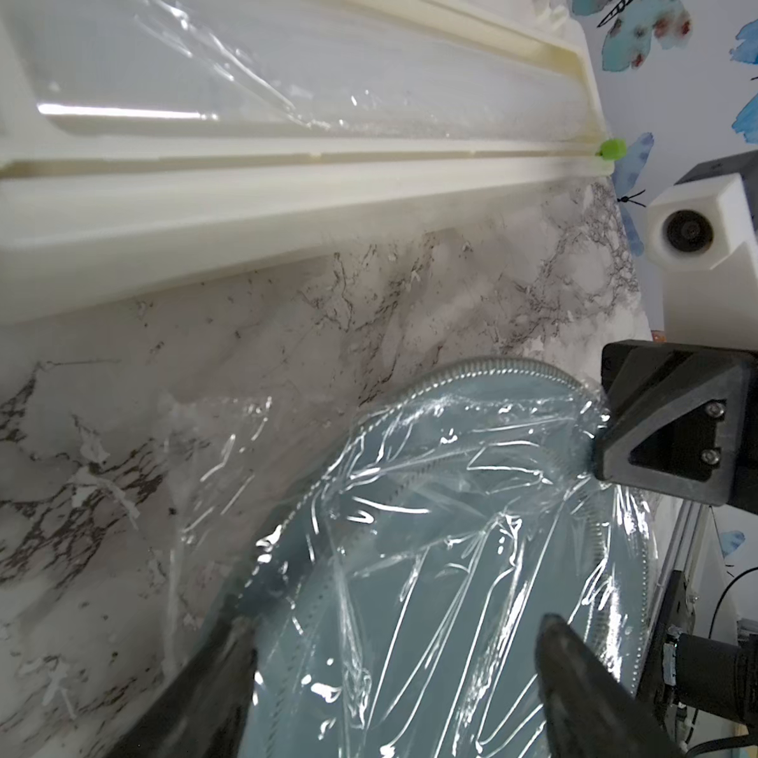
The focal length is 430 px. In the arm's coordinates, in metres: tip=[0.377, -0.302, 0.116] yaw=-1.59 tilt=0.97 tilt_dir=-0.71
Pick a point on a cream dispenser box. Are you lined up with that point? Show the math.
Cream dispenser box: at (234, 166)
Spot straight below the gripper: (216, 572)
Error right in the image ~ -0.036 m (as if seen from straight overhead; perspective puts the point's pixel right of the landing spot)
Error up in the image ~ 0.101 m
Image right, in the arm's axes = (cos(yaw), sin(yaw)) = (cos(-1.59), sin(-1.59)) = (-0.019, -1.000)
Image up, in the arm's axes = (-sin(yaw), cos(yaw)) = (1.000, -0.019)
Move = error right * image right + error up * image up = -0.036 * (-0.019, -1.000) + 0.101 * (1.000, -0.019) = (0.102, 0.034) m
Target = tip + move = (0.377, -0.302) + (0.102, 0.034) = (0.479, -0.268) m
Distance to move = sqrt(0.102**2 + 0.034**2) = 0.108 m
Lined up (within 0.02 m)? 0.108 >= 0.02, so no
